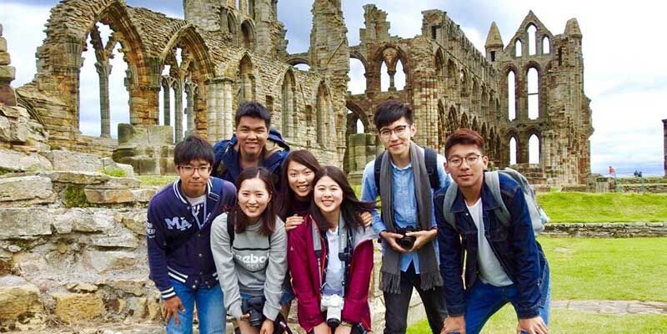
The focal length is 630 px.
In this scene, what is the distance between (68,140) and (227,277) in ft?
48.8

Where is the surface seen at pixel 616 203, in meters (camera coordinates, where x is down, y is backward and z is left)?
(1.19, -20.56, -9.29)

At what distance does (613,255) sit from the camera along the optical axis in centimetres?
1175

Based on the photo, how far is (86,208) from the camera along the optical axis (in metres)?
5.70

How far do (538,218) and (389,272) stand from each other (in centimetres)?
104

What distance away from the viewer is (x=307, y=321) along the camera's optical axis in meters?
4.00

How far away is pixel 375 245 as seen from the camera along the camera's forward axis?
265 inches

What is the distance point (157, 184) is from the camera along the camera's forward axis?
9.41 meters

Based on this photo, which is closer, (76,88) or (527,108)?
(76,88)

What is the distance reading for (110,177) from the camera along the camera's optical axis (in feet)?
19.5

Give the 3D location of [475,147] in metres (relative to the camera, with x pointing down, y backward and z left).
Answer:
(-0.12, -3.73, -0.85)

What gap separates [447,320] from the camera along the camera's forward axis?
13.1 feet

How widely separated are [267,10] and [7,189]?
140 ft

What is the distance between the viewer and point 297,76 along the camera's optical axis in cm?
2877

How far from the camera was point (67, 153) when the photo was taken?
29.8ft

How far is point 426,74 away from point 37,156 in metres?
32.5

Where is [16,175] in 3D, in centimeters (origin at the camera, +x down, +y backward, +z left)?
(8, -596, 302)

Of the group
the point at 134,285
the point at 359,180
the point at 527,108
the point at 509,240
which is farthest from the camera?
the point at 527,108

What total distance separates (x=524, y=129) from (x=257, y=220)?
56.2 meters

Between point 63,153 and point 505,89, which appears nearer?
point 63,153

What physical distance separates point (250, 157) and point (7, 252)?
7.68 feet

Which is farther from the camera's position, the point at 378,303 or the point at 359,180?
the point at 359,180

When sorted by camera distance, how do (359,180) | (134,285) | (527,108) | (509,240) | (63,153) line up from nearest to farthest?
(509,240) → (134,285) → (63,153) → (359,180) → (527,108)
